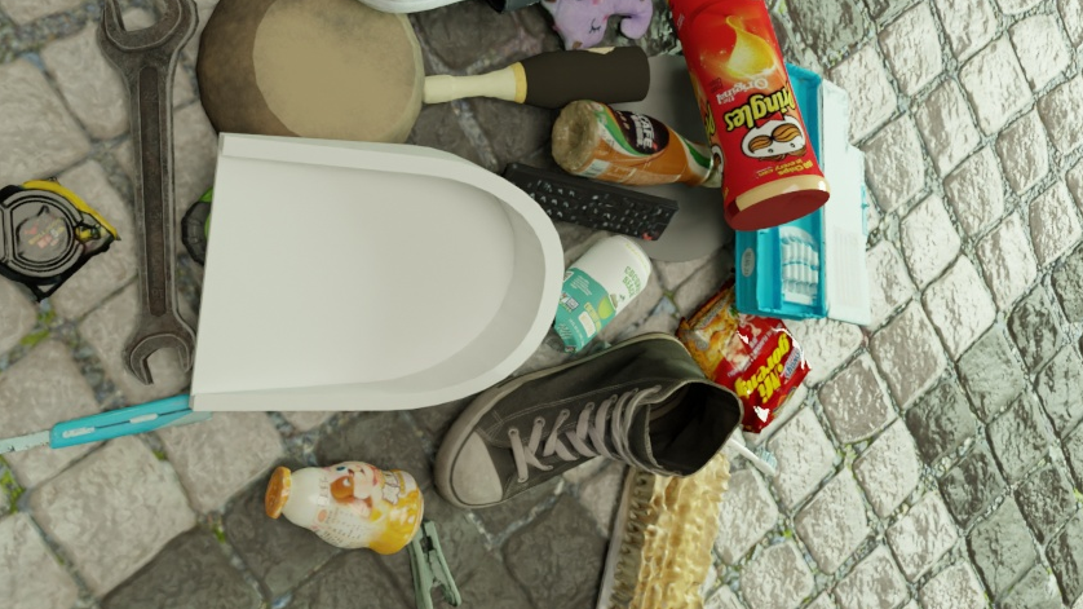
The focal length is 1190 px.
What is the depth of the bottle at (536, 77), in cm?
93.9
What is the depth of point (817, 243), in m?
1.05
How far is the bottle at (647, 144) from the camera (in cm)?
97.4
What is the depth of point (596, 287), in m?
0.94
